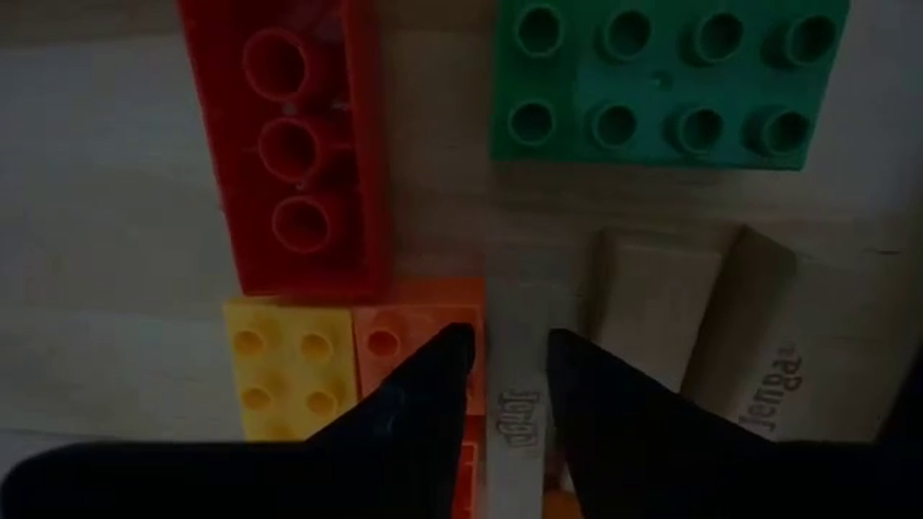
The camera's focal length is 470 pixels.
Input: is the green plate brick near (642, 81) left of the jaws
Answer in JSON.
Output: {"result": false}
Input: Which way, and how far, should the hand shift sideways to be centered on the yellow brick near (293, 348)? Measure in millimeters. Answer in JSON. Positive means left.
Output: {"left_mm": 48}
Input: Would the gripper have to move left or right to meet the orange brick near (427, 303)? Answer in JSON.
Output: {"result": "left"}
